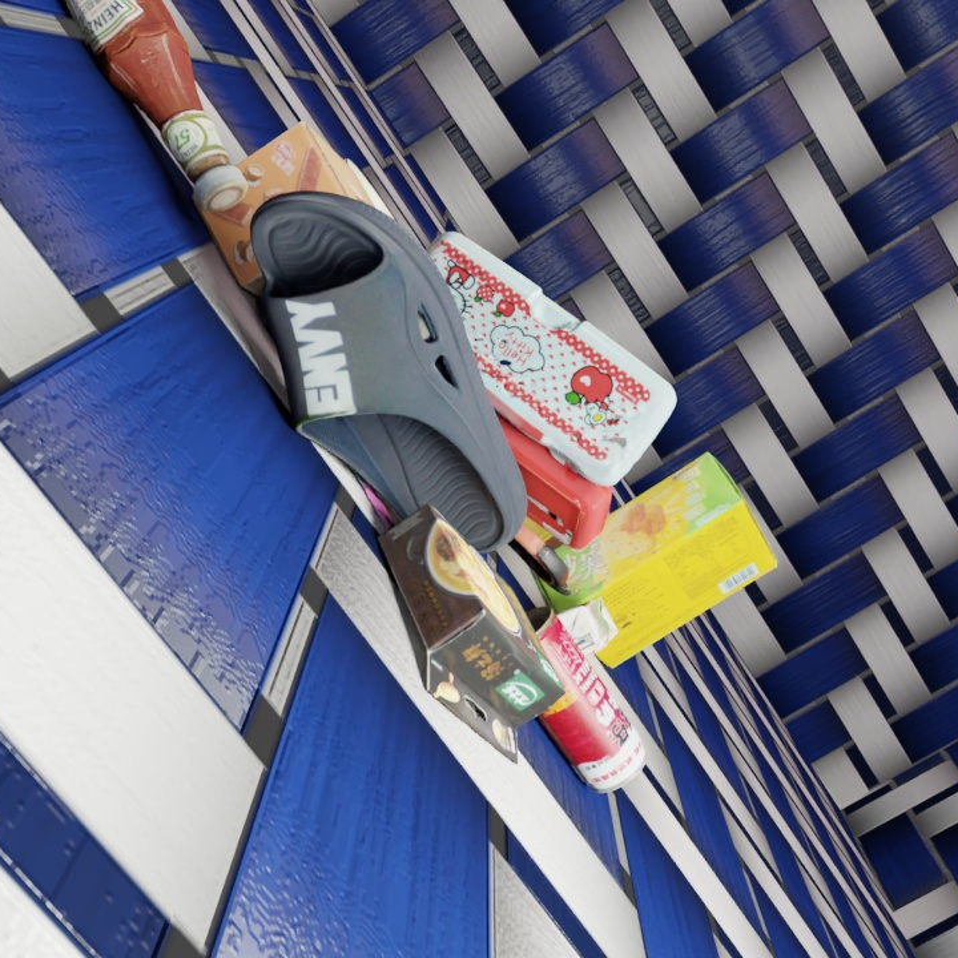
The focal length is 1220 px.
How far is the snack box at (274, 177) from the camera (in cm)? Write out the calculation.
Edges: (219, 250), (354, 164)
Real span ~ 11.1 cm
Span in the image = sqrt((354 - 219)**2 + (250 - 164)**2) = 160 px
Distance = focal length * real span / span in the image = 1220 * 11.1 / 160 = 84.6 cm
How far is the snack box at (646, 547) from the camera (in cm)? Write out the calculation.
Edges: (554, 610), (741, 492)
Real span ~ 22.0 cm
Span in the image = sqrt((741 - 554)**2 + (610 - 492)**2) = 221 px
Distance = focal length * real span / span in the image = 1220 * 22.0 / 221 = 121.4 cm
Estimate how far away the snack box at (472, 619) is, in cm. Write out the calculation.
Edges: (379, 538), (517, 758)
Real span ~ 16.1 cm
Span in the image = sqrt((517 - 379)**2 + (758 - 538)**2) = 260 px
Distance = focal length * real span / span in the image = 1220 * 16.1 / 260 = 75.5 cm
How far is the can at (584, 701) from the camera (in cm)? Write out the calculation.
Edges: (529, 614), (634, 778)
Real span ~ 13.9 cm
Span in the image = sqrt((634 - 529)**2 + (778 - 614)**2) = 195 px
Distance = focal length * real span / span in the image = 1220 * 13.9 / 195 = 87.0 cm
